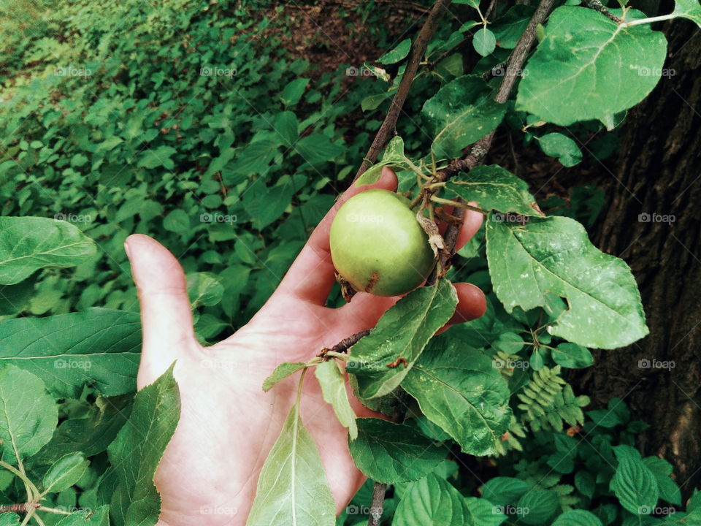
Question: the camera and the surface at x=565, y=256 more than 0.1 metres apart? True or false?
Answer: True

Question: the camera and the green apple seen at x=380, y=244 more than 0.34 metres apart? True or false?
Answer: False

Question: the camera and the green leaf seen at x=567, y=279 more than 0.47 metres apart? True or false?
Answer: False

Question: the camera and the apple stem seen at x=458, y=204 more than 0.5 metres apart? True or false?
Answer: False

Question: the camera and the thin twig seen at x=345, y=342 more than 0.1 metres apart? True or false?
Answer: True

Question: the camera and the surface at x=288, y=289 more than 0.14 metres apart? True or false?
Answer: True

